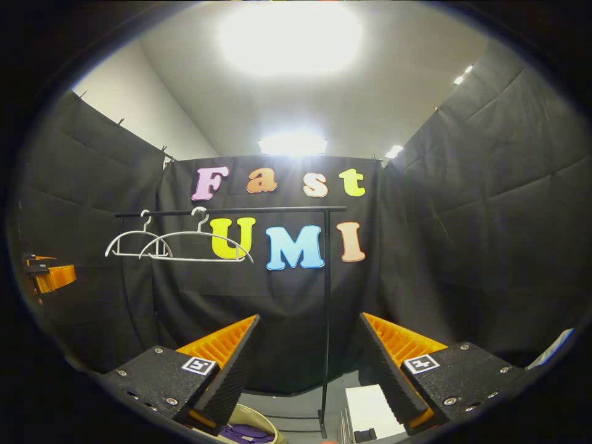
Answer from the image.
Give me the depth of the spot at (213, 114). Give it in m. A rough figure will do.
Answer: 2.3 m
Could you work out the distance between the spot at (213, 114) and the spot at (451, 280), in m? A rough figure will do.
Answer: 3.2 m
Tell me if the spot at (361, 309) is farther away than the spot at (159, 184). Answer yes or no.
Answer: no
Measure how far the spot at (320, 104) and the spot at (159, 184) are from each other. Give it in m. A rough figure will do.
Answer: 2.2 m
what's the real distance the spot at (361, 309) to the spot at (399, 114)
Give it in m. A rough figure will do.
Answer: 2.8 m
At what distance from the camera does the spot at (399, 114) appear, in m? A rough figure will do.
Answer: 2.2 m
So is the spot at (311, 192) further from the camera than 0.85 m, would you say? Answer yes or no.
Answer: yes
